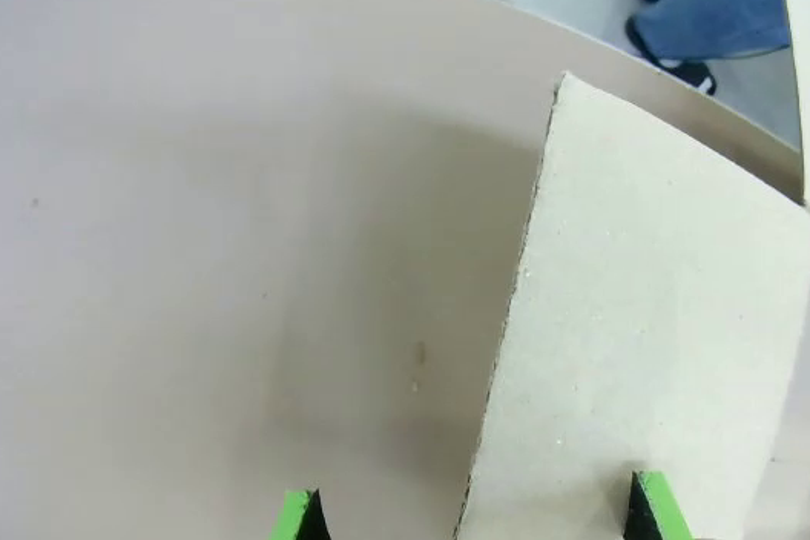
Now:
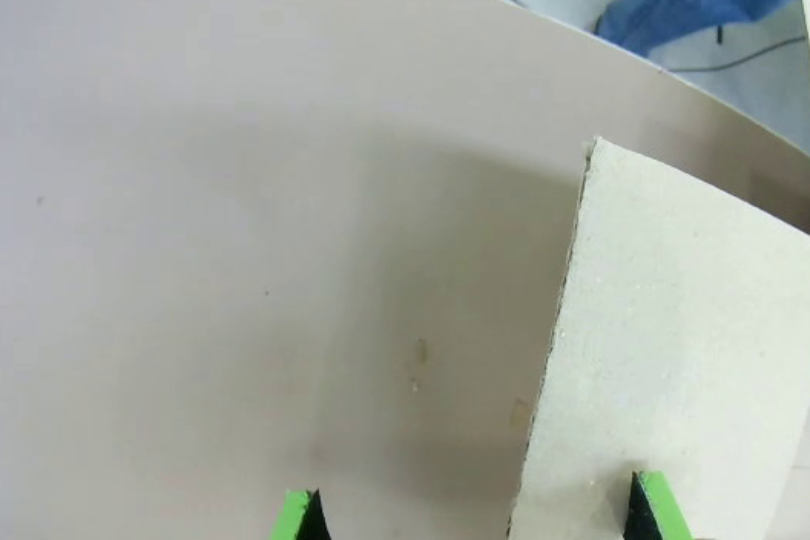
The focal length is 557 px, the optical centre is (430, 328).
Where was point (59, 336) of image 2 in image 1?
[57, 339]
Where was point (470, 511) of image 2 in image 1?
hidden
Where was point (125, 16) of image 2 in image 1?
[122, 17]
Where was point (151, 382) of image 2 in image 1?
[150, 384]
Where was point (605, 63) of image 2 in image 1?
[599, 67]
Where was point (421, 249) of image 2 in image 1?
[418, 251]
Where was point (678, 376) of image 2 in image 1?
[675, 379]
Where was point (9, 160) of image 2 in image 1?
[6, 162]
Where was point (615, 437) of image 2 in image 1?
[615, 438]
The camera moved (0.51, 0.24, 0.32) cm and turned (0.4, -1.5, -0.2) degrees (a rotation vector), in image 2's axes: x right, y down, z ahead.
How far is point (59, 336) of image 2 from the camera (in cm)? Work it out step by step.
In image 1: (57, 339)
Lens distortion: too large to triangulate
Depth by eye ≈ 21.8 cm
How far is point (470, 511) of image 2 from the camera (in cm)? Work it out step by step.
In image 1: hidden, so can't triangulate
Depth by eye ≈ 26.7 cm
